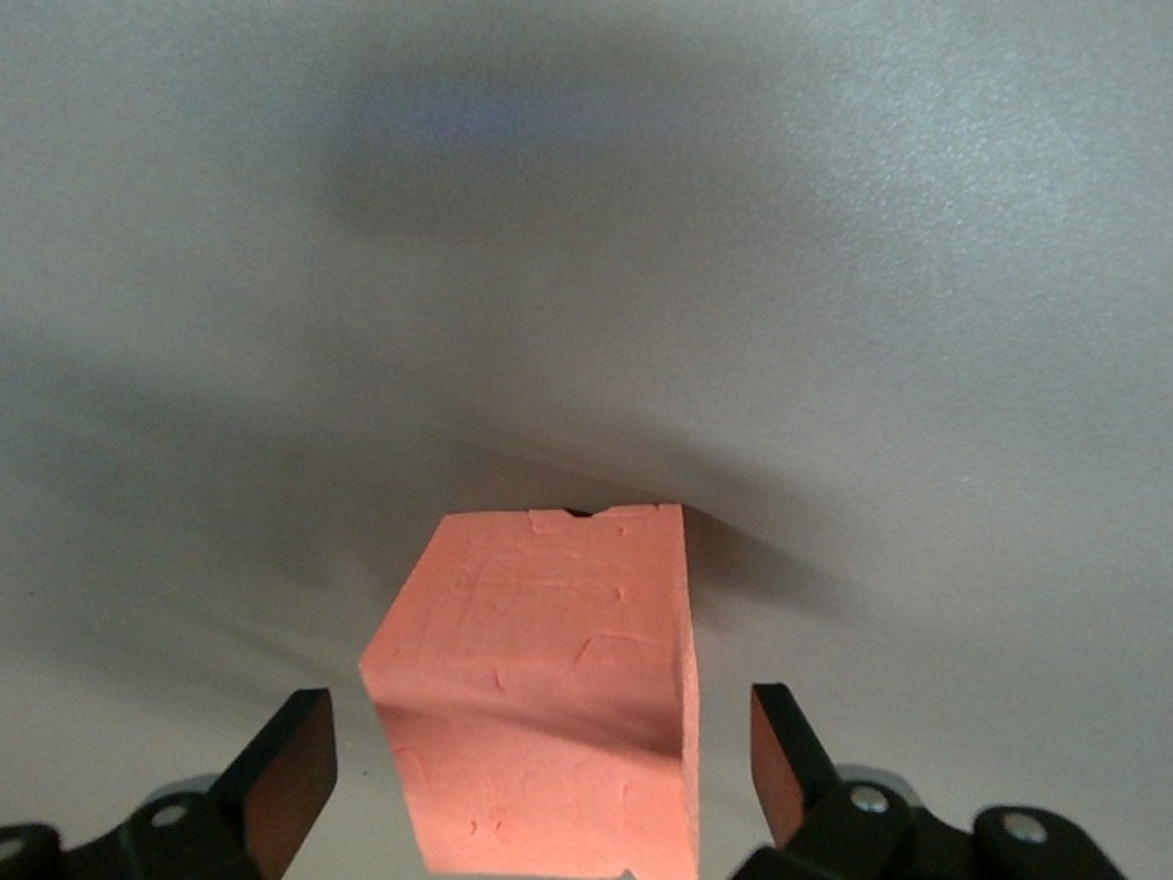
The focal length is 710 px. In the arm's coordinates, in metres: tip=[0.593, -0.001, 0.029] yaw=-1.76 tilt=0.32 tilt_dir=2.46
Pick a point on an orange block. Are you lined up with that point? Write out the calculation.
Orange block: at (548, 708)
Where the gripper would land: (544, 701)
Offset right in the image ~ 0.008 m
Offset up in the image ~ 0.027 m
Image right, in the arm's axes = (cos(yaw), sin(yaw)) = (cos(-1.76), sin(-1.76)) = (-0.188, -0.982)
Image up, in the arm's axes = (-sin(yaw), cos(yaw)) = (0.982, -0.188)
Move = offset right * image right + offset up * image up = 0.008 * (-0.188, -0.982) + 0.027 * (0.982, -0.188) = (0.025, -0.013) m
New position = tip + move = (0.593, -0.001) + (0.025, -0.013) = (0.618, -0.014) m
Length of the move = sqrt(0.025**2 + (-0.013)**2) = 0.028 m
Lined up (within 0.02 m)? 0.028 >= 0.02, so no
